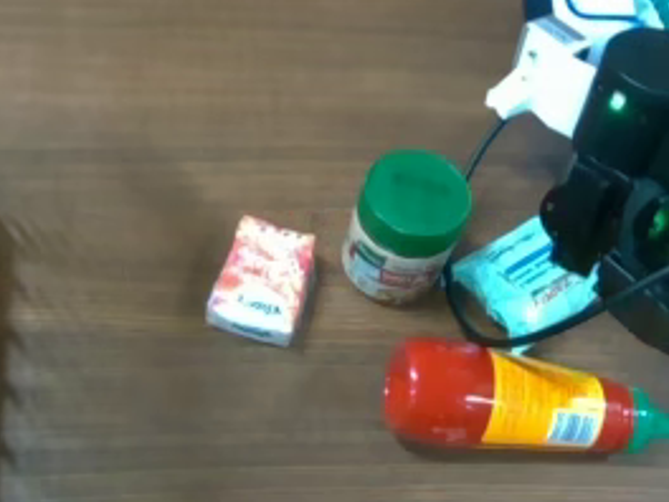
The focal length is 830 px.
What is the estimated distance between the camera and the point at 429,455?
0.50 m

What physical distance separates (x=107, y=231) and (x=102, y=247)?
1.3 centimetres

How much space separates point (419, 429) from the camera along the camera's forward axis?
1.528 feet

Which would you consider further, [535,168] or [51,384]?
[535,168]

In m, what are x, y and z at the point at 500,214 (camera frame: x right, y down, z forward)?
(0.119, -0.027, 0.606)

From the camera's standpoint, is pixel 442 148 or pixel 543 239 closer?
pixel 543 239

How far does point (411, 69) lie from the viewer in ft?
2.22

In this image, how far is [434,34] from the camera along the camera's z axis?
2.303 feet

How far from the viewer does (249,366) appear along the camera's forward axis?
20.07 inches

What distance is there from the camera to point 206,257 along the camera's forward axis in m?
0.55

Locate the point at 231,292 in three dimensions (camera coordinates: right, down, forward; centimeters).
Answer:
(-6.4, 2.6, 50.5)

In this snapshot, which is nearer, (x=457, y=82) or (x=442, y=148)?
(x=442, y=148)

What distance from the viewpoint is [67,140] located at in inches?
23.06

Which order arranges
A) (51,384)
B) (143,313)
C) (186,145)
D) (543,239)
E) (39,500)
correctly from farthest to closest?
(186,145)
(543,239)
(143,313)
(51,384)
(39,500)

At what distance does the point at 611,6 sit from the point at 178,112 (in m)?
0.34

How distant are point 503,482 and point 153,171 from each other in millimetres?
314

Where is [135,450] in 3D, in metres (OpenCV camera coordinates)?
(-0.116, 0.116, 0.471)

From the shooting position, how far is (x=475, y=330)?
0.54 meters

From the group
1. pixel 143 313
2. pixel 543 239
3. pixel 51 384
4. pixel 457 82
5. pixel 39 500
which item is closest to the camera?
pixel 39 500

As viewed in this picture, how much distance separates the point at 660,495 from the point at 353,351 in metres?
0.20

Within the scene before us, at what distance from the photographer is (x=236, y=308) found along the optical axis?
500 millimetres

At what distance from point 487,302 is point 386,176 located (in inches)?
4.39

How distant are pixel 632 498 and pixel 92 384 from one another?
1.090ft
